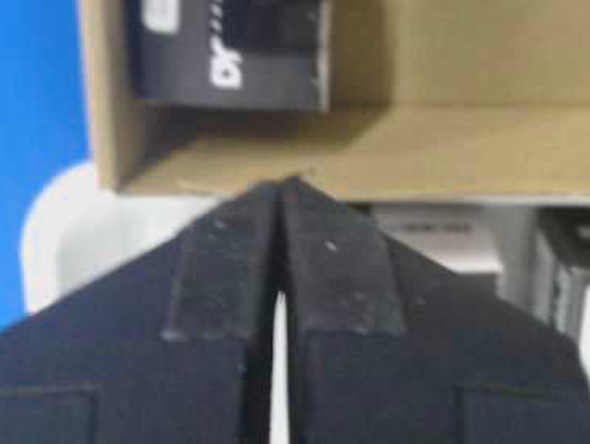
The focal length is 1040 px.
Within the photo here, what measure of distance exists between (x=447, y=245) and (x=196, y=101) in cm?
8.1

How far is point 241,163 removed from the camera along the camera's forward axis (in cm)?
27.8

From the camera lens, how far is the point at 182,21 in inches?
10.00

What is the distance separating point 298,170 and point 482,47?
2.89 inches

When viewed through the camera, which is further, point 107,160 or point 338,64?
point 338,64

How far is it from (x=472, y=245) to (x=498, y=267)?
17mm

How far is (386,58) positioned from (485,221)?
56mm

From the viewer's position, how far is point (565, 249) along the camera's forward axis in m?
0.288

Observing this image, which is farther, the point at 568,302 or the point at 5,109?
the point at 5,109

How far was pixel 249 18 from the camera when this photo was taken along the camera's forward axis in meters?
0.252

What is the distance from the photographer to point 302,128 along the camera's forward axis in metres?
0.303

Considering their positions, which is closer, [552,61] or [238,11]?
[238,11]

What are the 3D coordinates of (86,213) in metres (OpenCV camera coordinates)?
(-0.060, -0.003, 0.298)

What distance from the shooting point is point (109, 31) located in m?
0.244

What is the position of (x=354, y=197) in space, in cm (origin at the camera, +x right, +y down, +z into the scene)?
(1.5, -0.6, 25.7)

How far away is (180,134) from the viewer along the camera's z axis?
30.0 centimetres

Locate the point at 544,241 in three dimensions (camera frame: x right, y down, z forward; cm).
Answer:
(7.2, 0.6, 30.5)

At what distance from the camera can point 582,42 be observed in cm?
30.3

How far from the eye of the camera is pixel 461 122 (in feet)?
0.991

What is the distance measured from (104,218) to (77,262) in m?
0.016
